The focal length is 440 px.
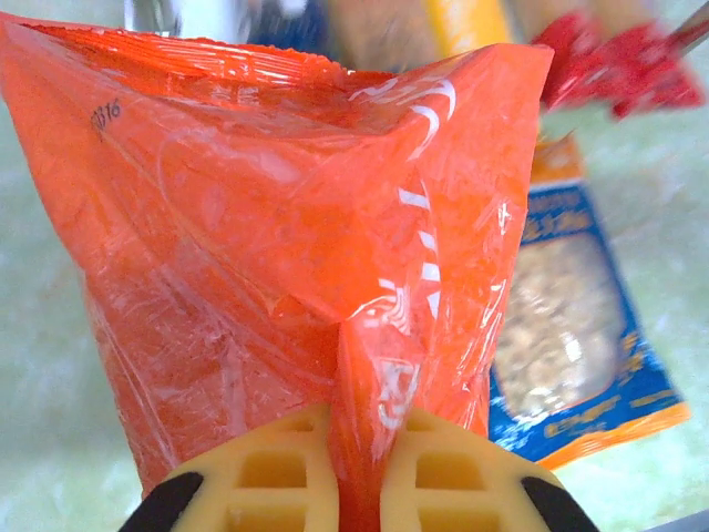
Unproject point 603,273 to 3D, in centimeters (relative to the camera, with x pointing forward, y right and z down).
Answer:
(35.8, 20.6, 0.6)

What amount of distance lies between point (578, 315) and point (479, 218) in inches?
10.34

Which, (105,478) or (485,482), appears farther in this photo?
(105,478)

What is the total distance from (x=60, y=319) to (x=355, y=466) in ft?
0.970

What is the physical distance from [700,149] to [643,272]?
202 mm

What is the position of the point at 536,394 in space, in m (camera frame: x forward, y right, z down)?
(0.321, 0.135, 0.095)

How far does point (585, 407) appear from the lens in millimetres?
329

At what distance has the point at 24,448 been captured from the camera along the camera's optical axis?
262mm

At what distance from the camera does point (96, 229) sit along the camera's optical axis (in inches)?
4.48

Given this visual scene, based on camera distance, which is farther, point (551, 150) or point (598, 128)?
point (598, 128)

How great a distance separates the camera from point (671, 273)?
1.441 feet

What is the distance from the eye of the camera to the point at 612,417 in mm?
334

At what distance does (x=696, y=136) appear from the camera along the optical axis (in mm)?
511

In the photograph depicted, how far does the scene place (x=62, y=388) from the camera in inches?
10.89

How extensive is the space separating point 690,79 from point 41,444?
56.6 centimetres

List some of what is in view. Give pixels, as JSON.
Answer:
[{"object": "bag", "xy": [289, 212]}]

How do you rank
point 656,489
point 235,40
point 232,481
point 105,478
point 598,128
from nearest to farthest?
1. point 232,481
2. point 105,478
3. point 235,40
4. point 656,489
5. point 598,128

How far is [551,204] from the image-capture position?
1.158 ft
